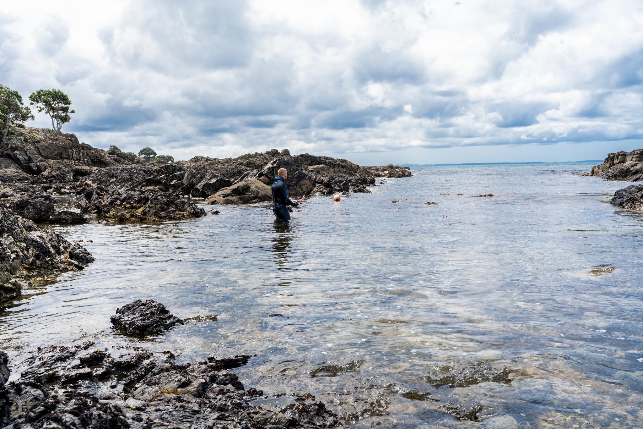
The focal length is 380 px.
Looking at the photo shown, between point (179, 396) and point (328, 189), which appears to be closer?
point (179, 396)

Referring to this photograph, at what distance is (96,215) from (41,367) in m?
22.8

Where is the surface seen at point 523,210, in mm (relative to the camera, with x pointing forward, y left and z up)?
(25234, -13344, 290)

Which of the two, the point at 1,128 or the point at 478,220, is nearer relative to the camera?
the point at 478,220

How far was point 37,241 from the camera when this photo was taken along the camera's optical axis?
33.1 ft

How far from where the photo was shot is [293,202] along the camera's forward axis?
2073 cm

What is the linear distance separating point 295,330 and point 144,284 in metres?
4.72

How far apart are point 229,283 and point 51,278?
176 inches

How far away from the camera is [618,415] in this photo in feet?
12.7

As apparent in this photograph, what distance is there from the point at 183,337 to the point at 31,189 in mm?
31246

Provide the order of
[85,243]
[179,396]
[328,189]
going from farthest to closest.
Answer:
1. [328,189]
2. [85,243]
3. [179,396]

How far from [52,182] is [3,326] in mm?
47493

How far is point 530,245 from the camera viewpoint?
13.4m

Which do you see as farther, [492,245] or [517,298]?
[492,245]

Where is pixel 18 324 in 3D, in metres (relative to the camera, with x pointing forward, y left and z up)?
(6.51, 5.14, -1.86)

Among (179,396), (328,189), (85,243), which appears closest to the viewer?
(179,396)

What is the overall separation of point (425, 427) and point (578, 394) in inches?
77.4

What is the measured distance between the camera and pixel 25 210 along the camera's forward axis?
20797 mm

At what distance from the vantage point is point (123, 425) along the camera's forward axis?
3172 mm

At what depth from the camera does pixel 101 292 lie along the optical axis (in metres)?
8.42

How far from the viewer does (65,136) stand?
65.5m

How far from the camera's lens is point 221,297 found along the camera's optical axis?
26.5 ft

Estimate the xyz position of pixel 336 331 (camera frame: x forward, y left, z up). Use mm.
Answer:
(6215, -242, -1902)
